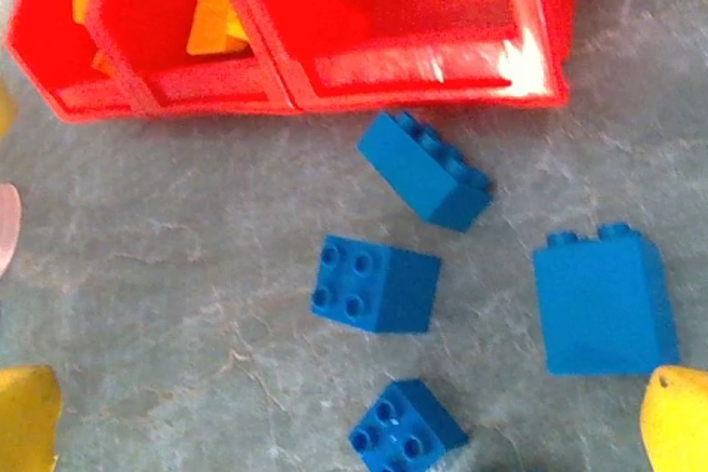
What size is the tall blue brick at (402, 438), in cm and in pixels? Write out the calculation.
Real size ≈ 3.6 cm
Edges: (370, 471), (438, 403)
Size in the image = √((438 - 370)² + (471 - 403)²) = 96 px
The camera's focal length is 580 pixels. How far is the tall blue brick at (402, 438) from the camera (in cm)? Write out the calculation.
Depth = focal length · real size / size in the image = 580 · 3.6 / 96 = 21.8 cm
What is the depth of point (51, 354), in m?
0.417
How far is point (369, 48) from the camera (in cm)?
22.5
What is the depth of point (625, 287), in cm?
16.5
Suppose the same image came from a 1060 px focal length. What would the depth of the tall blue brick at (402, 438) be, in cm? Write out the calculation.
Depth = focal length · real size / size in the image = 1060 · 3.6 / 96 = 39.8 cm
